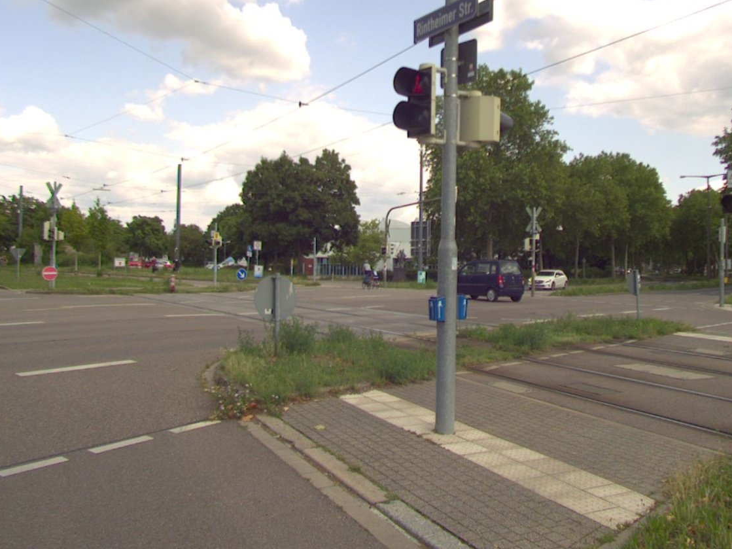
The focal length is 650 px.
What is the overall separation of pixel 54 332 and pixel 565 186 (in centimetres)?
5809

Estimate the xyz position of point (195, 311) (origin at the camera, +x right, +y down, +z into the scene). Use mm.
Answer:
(-5203, 1079, 20057)

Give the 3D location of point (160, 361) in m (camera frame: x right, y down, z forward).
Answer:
(-2.87, 1.17, 9.23)

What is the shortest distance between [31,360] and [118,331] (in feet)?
13.2

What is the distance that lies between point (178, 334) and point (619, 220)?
66854 mm

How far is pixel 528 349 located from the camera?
34.7 ft

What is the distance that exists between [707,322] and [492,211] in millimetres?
43150

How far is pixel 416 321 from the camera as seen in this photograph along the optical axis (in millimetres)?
17318

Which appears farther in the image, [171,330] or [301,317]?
[171,330]

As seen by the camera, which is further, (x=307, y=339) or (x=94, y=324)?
(x=94, y=324)

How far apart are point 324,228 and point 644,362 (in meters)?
53.8

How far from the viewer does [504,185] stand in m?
53.6

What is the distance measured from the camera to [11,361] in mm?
9226

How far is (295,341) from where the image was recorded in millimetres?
9091

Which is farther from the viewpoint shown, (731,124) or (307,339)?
(731,124)

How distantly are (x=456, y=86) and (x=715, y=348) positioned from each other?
8.97 m

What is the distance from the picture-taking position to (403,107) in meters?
5.13

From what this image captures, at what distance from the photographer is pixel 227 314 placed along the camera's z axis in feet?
62.8

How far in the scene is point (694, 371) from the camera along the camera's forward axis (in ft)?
29.9

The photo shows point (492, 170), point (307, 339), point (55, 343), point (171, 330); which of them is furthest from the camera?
point (492, 170)

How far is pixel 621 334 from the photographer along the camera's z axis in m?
13.2

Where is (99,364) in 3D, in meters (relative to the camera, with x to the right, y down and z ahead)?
(-3.60, 1.17, 8.92)

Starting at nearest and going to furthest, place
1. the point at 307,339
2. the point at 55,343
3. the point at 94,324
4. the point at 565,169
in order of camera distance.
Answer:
the point at 307,339
the point at 55,343
the point at 94,324
the point at 565,169
